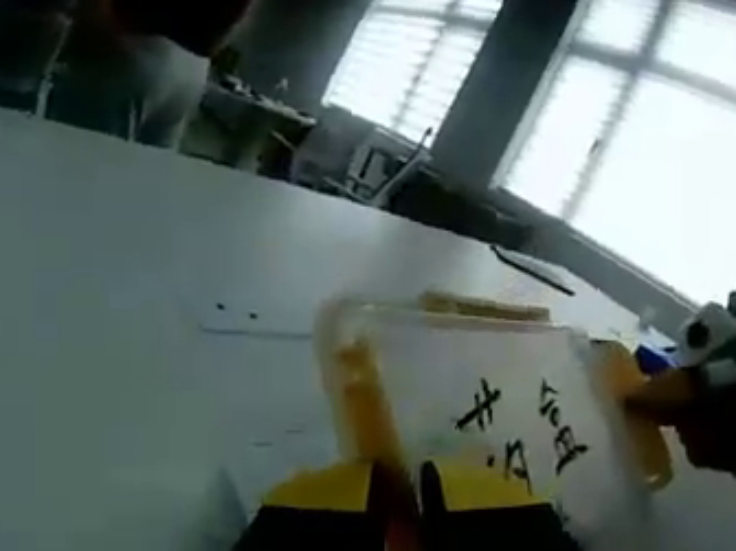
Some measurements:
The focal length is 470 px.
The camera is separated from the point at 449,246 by 125.2 centimeters.
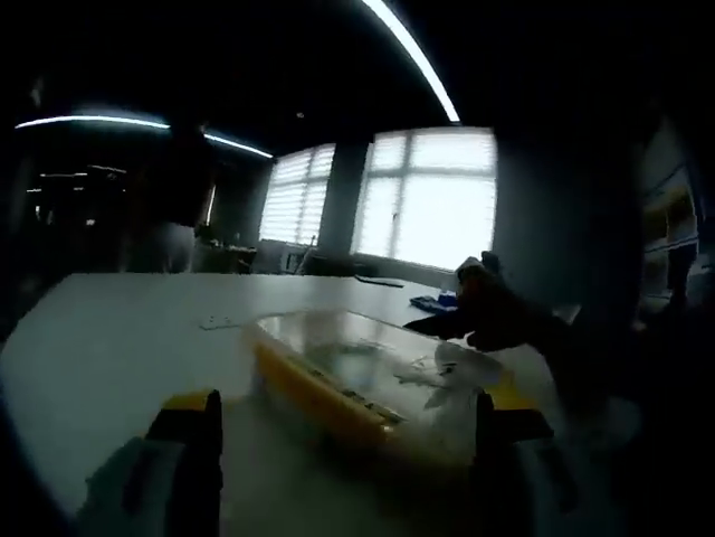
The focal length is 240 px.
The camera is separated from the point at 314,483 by 13.2 centimeters.
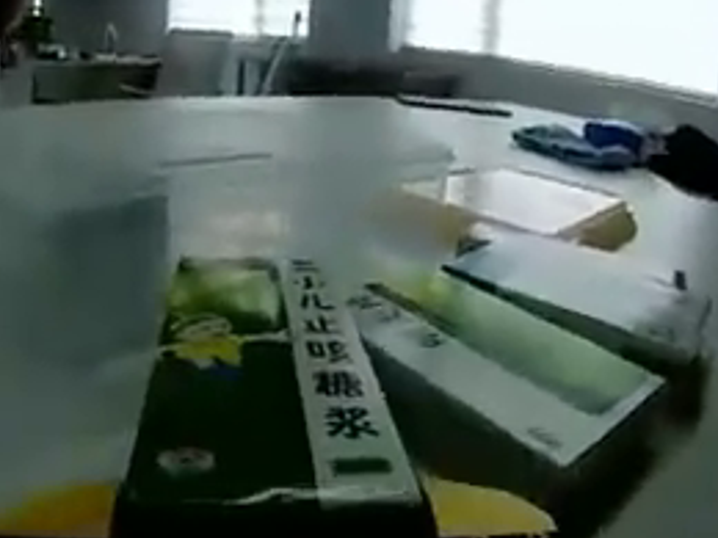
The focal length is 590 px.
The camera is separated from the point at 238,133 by 77.8 centimeters.
